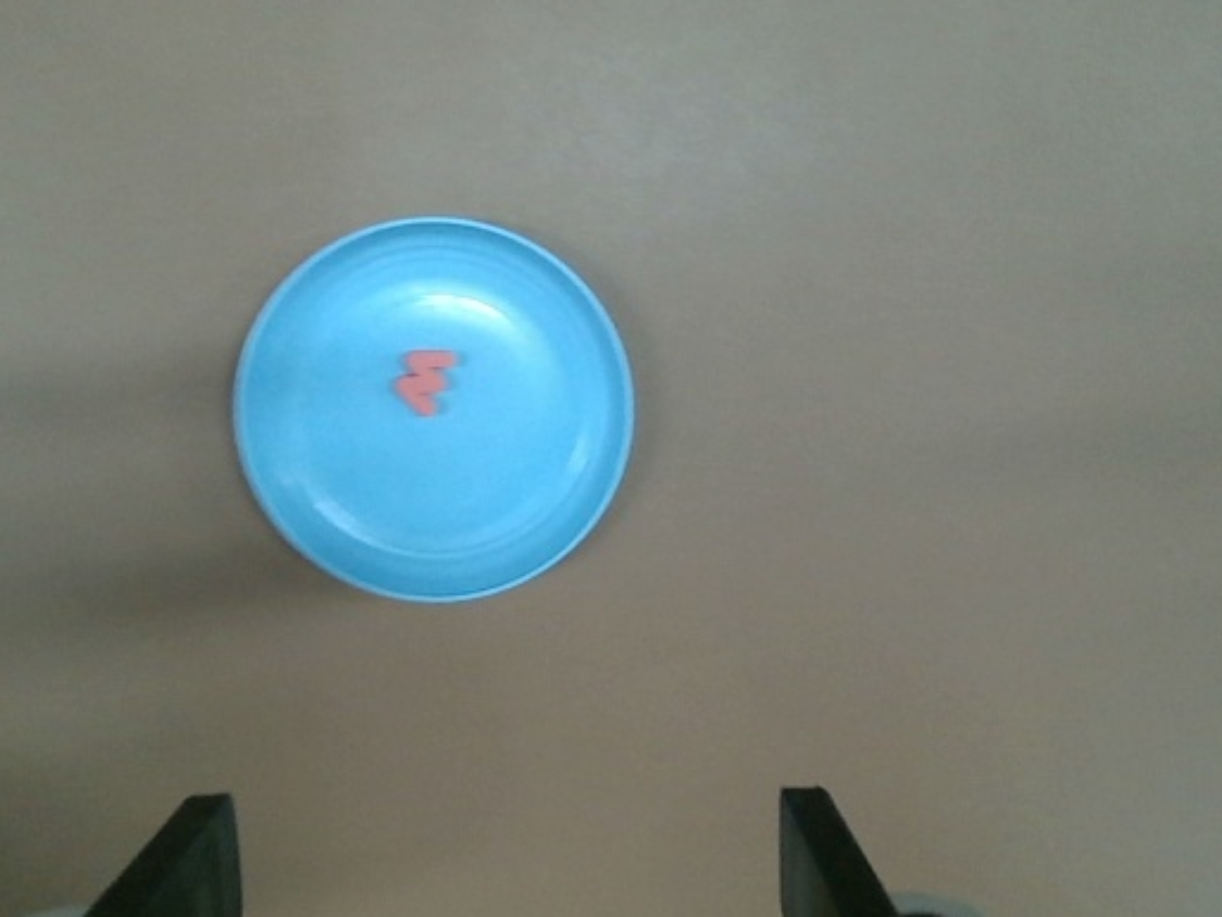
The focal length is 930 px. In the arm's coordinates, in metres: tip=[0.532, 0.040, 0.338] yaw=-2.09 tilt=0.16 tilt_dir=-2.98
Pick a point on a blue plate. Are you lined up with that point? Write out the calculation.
Blue plate: pixel (437, 410)
Spot straight below the gripper: (482, 433)
Offset right in the image ≈ -0.022 m
Offset up in the image ≈ 0.013 m
Image right, in the arm's axes = (cos(yaw), sin(yaw)) = (cos(-2.09), sin(-2.09)) = (-0.496, -0.868)
Image up, in the arm's axes = (-sin(yaw), cos(yaw)) = (0.868, -0.496)
Move = offset right × image right + offset up × image up = -0.022 × (-0.496, -0.868) + 0.013 × (0.868, -0.496) = (0.022, 0.013) m
Goal = tip + move = (0.532, 0.040) + (0.022, 0.013) = (0.554, 0.053) m
Distance to move = √(0.022² + 0.013²) = 0.026 m
Lined up (within 0.02 m)? 0.026 ≥ 0.02, so no
